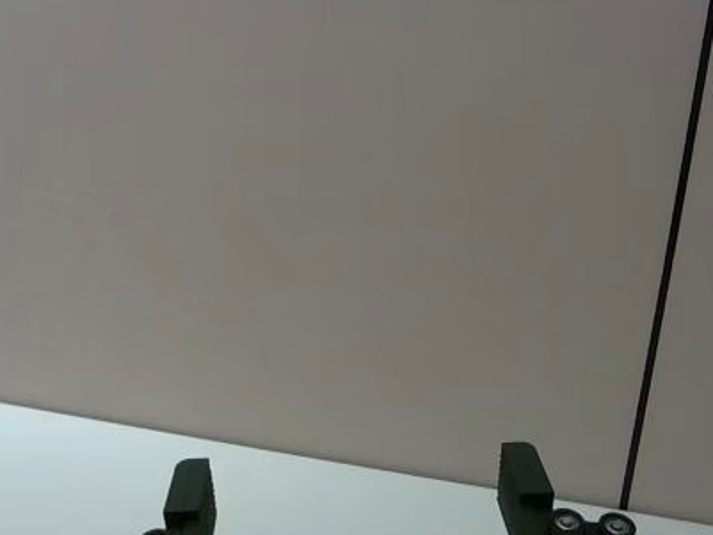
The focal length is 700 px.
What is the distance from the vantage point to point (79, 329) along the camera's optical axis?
0.456 metres

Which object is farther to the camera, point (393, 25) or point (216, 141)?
point (216, 141)

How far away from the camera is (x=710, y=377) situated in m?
0.348

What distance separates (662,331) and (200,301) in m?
0.257

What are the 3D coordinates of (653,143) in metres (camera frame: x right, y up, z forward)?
(0.133, 0.056, 0.315)

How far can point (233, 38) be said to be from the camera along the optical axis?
356mm

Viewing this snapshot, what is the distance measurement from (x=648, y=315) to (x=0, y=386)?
42.7 centimetres

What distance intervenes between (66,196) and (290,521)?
9.21 inches

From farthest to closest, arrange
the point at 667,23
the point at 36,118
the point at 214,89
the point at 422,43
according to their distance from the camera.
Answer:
the point at 36,118
the point at 214,89
the point at 422,43
the point at 667,23

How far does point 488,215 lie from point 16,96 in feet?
0.925

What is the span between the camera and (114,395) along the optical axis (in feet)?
1.529

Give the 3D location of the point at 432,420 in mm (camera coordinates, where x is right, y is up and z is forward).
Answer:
(44, -88, 405)

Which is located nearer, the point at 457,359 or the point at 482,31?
the point at 482,31

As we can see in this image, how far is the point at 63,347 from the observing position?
464 millimetres

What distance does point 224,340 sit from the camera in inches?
16.81

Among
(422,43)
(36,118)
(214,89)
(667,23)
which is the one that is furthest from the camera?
(36,118)

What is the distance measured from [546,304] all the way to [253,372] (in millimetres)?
180

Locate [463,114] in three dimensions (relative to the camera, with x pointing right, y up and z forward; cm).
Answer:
(5.1, 7.3, 33.6)

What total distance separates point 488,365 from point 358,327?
74 millimetres

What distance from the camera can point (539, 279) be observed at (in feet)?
1.166

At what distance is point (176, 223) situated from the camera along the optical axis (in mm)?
407

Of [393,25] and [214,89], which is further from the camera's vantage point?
[214,89]

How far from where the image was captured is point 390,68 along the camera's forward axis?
33.8 centimetres
